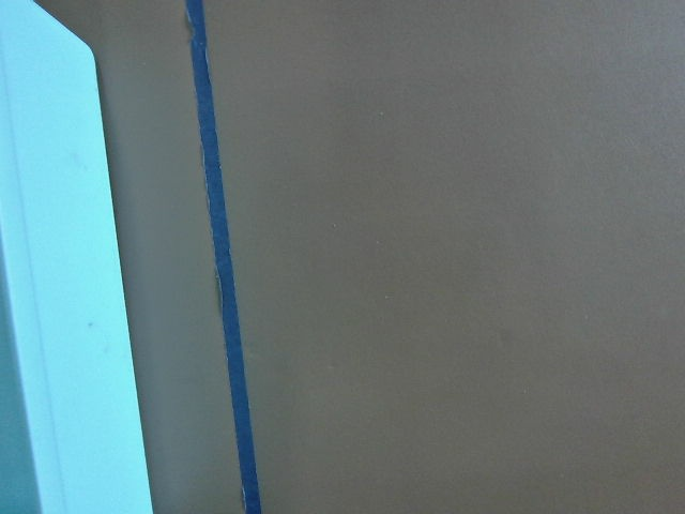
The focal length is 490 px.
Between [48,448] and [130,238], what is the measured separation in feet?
0.42

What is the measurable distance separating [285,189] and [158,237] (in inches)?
3.22

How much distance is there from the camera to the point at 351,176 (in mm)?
287

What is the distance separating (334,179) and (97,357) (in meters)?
0.16

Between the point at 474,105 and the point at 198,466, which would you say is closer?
the point at 474,105

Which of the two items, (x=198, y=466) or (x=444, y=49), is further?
(x=198, y=466)

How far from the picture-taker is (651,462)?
288 mm

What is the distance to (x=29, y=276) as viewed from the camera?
204 millimetres

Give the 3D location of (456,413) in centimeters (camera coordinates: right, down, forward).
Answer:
(6.7, 9.4, 29.4)

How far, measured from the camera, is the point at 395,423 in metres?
0.30

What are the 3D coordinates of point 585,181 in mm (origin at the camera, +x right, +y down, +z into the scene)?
(136, -42, 279)

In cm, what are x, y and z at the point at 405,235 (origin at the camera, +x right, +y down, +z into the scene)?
(3.6, -1.2, 28.8)

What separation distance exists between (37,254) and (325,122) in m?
0.16

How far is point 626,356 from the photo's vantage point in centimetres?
28.5

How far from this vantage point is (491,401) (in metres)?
0.29

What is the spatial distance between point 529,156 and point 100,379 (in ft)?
0.86

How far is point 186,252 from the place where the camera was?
0.30 metres

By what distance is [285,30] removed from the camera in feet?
0.93

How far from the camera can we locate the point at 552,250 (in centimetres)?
28.3

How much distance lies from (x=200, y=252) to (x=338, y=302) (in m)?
0.09

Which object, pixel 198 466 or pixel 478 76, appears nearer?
pixel 478 76
